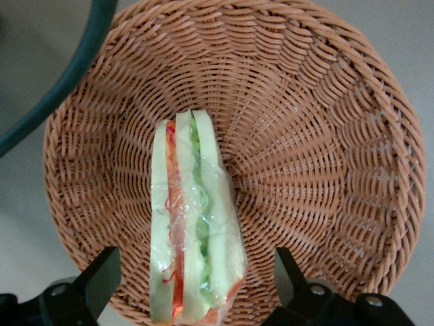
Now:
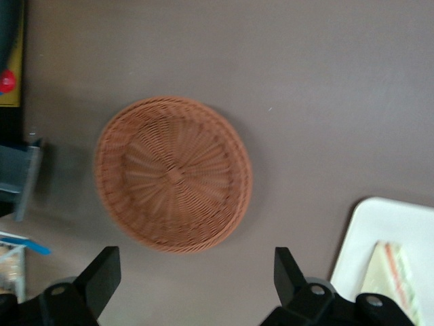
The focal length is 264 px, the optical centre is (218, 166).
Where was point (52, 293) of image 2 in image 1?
on the gripper
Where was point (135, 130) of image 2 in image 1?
[178, 56]
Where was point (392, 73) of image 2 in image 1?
out of view
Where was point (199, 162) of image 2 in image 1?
[278, 181]
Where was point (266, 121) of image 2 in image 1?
out of view
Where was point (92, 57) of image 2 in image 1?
out of view
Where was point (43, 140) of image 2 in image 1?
out of view
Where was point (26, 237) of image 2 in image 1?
out of view
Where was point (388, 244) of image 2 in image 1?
out of view
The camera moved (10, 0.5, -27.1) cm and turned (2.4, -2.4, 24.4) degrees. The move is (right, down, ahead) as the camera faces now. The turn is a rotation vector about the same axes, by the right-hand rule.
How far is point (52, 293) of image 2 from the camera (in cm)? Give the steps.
Match in image 1: it moves with the camera, so can't triangulate
Estimated depth ~ 10.1 cm
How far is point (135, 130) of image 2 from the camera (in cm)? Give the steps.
Match in image 1: (178, 56)
Lens distortion: small
With the camera's turn undone = (178, 56) rotated by (-2.4, 2.4, -24.4) degrees = (151, 93)
Parallax in y = 93 - 130 = -37 px
Pixels from centre = 93 - 166 = -73 px
Depth = (focal length * move down - pixels from centre * move ahead) / parallax = (264 * 0.5 - (-73) * (-27.1)) / (-37) = (132 - 1978.3) / (-37) = -1846.3 / (-37) = 49.9 cm
